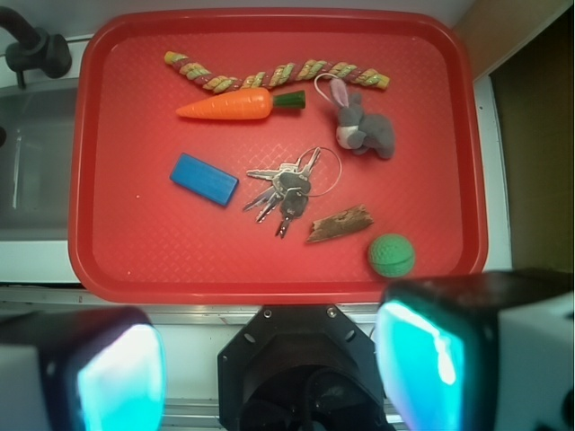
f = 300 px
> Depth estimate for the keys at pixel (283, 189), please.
29.1 centimeters
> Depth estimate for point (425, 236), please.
29.5 centimeters
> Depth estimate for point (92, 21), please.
30.1 centimeters
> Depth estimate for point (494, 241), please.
29.7 centimeters
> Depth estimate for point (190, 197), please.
29.6 centimeters
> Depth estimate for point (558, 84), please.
23.4 centimeters
